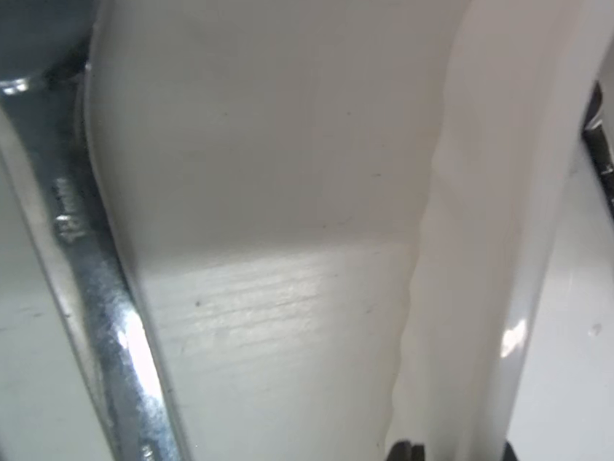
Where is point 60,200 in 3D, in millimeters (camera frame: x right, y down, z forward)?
(-46, -6, 117)

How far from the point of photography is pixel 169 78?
10.9 cm

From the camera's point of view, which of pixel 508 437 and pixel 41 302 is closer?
pixel 41 302

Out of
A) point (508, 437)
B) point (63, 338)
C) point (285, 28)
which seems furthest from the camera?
point (508, 437)

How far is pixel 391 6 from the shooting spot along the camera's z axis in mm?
104

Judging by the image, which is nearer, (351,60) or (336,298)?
(351,60)

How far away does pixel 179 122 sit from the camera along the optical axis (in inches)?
4.43

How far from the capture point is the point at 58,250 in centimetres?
12.1

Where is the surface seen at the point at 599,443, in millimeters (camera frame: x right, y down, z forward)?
(105, 73, 162)

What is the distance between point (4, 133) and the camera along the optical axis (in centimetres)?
11.1

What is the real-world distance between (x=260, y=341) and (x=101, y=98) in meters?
0.06

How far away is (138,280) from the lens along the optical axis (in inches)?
4.94

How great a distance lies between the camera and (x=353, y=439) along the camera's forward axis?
15.1cm

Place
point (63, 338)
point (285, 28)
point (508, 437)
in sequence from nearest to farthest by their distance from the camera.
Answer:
point (285, 28), point (63, 338), point (508, 437)

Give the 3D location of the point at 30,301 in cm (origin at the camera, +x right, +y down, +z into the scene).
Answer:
(-5.4, 1.3, 12.6)

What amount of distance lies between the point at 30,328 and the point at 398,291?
3.15 inches

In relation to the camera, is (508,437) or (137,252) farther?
(508,437)

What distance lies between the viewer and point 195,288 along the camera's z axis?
128 millimetres

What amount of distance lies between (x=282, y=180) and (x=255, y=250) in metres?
0.02

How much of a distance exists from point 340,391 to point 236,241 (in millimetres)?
51

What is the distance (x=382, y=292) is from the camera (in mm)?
132
